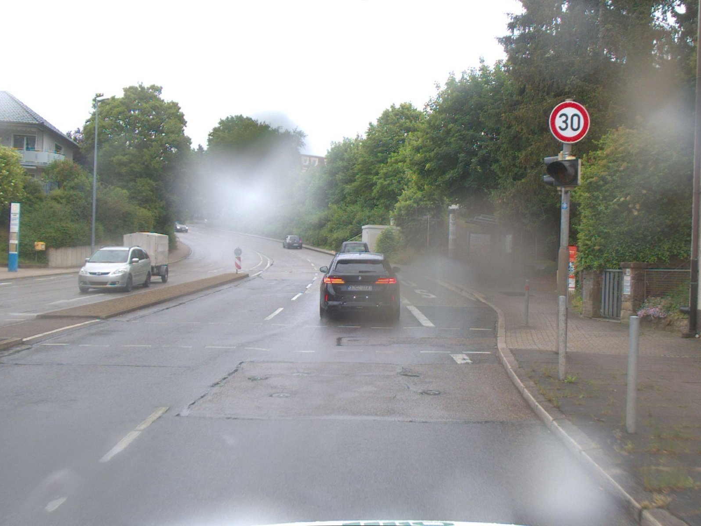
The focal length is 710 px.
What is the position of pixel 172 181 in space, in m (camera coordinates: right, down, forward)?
(-15.07, -6.55, 60.10)

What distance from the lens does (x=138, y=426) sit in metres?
6.55

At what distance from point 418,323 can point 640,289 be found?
187 inches

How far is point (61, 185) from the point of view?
161 feet

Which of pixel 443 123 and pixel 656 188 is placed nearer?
pixel 656 188

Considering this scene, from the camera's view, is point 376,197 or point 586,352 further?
point 376,197

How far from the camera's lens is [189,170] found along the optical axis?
61884mm

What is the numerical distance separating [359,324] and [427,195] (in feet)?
102

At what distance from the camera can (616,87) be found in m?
10.2

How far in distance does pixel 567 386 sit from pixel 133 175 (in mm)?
55975

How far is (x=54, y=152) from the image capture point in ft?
192

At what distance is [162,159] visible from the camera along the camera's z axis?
193 feet

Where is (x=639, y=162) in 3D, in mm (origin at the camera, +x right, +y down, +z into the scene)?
(6878, -2276, 16728)

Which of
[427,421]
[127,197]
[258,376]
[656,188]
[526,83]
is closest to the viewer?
[427,421]

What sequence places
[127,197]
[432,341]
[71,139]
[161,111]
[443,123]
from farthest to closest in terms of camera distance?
[71,139]
[161,111]
[127,197]
[443,123]
[432,341]

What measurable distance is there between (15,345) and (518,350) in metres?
8.09

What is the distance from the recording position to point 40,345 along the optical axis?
39.9 feet

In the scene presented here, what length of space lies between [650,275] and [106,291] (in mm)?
18907

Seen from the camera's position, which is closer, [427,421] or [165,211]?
[427,421]

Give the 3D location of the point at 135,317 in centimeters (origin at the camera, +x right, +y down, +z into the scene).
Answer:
(-513, 123, 1695)

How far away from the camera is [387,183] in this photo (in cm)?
7425

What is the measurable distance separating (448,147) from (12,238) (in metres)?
24.3

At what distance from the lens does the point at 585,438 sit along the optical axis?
582 centimetres
